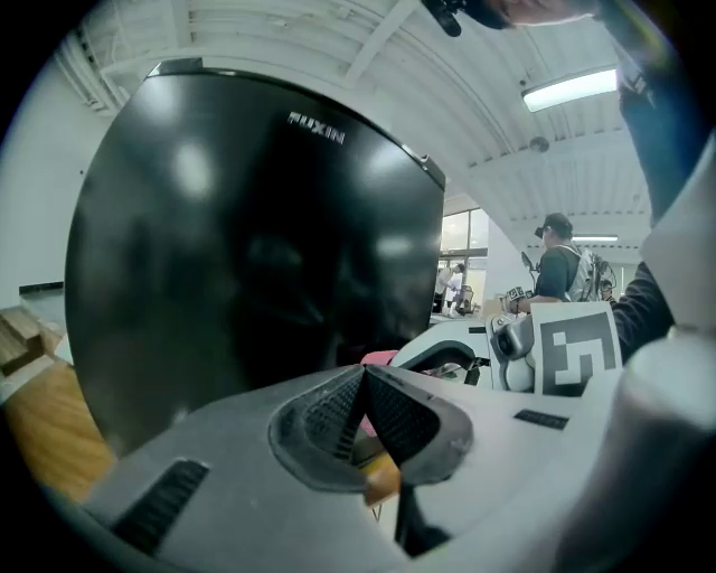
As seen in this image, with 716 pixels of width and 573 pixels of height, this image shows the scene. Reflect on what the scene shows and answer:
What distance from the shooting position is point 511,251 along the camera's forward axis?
414.7 cm

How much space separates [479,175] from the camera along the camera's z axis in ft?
6.03

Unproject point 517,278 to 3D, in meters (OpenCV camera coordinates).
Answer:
(4.604, -0.119, 3.960)

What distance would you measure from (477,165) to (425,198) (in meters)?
2.72

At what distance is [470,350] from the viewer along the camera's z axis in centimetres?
13.6

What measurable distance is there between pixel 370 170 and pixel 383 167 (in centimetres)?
1.9

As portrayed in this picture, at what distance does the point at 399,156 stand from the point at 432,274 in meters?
0.16

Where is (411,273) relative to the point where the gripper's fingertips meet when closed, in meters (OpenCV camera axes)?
(0.054, -0.064, 0.099)

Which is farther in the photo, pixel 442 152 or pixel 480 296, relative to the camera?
pixel 480 296

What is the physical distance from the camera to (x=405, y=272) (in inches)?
7.98

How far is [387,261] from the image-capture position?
18.5 cm

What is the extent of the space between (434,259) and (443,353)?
5.24 inches

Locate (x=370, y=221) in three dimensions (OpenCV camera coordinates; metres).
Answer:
(0.009, -0.062, 0.166)

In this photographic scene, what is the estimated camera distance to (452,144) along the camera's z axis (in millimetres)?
1655

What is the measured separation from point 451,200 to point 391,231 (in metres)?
7.46

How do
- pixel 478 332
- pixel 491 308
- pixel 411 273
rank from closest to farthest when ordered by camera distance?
pixel 478 332
pixel 411 273
pixel 491 308

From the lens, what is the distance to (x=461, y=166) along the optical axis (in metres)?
1.84

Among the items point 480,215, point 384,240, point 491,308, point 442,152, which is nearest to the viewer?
point 384,240

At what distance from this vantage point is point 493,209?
249.2 centimetres

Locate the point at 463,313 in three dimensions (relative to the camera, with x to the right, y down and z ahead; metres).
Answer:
(3.059, 0.959, 4.591)

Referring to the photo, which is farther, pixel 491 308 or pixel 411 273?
pixel 491 308

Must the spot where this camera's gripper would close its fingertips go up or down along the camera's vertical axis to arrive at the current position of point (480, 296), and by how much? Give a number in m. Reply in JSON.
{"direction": "down", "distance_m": 0.419}

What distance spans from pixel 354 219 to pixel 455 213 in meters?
7.72

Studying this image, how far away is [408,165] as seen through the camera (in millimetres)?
183

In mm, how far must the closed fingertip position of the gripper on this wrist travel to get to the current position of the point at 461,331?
96

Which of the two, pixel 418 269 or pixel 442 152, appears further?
pixel 442 152
